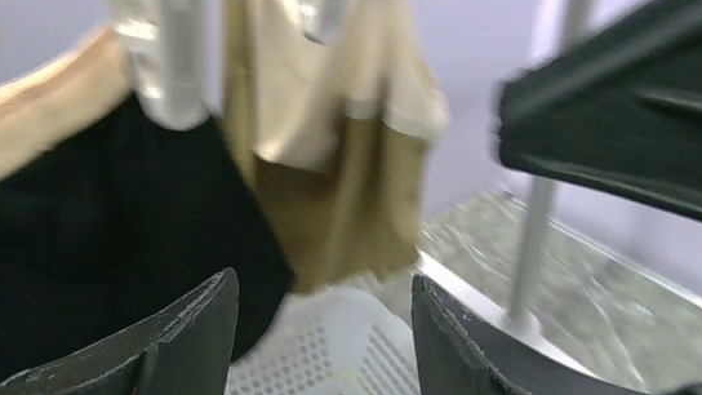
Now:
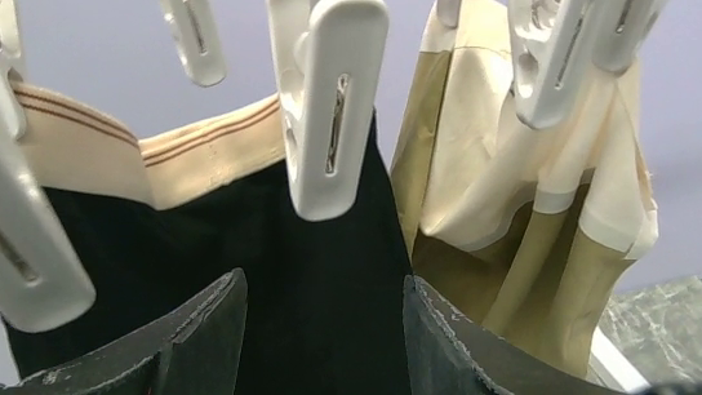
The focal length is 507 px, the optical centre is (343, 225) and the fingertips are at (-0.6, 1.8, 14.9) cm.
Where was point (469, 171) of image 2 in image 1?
[289, 97]
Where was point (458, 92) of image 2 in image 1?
[264, 28]
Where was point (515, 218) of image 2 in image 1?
[336, 130]
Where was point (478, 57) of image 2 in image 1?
out of view
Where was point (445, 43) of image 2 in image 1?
out of view
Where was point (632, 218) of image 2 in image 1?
[423, 109]
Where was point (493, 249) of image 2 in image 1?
[325, 161]
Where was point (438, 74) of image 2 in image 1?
[242, 13]
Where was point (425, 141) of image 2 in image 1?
[243, 77]
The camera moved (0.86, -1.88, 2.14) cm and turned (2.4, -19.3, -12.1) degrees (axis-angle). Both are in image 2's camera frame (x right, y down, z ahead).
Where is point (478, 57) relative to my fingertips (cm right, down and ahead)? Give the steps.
Same point in image 1: out of view, so can't triangulate
Depth ≈ 23.5 cm
Right of the camera = (x - centre x) * depth / focal length = (478 - 343) * 23.5 / 507 = 6.3 cm
Down from the camera = (y - centre y) * depth / focal length = (57 - 225) * 23.5 / 507 = -7.8 cm
From the fingertips = (right, down, depth) - fingertips = (6.3, -7.8, 23.5) - (-0.6, 1.8, 14.9) = (6.9, -9.6, 8.6) cm
Would closing now pinch that exact spot? no
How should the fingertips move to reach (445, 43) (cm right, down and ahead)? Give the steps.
Same point in image 1: out of view, so can't triangulate
Depth ≈ 23.9 cm
Right of the camera = (x - centre x) * depth / focal length = (445 - 343) * 23.9 / 507 = 4.8 cm
Down from the camera = (y - centre y) * depth / focal length = (43 - 225) * 23.9 / 507 = -8.6 cm
From the fingertips = (right, down, depth) - fingertips = (4.8, -8.6, 23.9) - (-0.6, 1.8, 14.9) = (5.4, -10.4, 9.0) cm
Would closing now pinch that exact spot? no
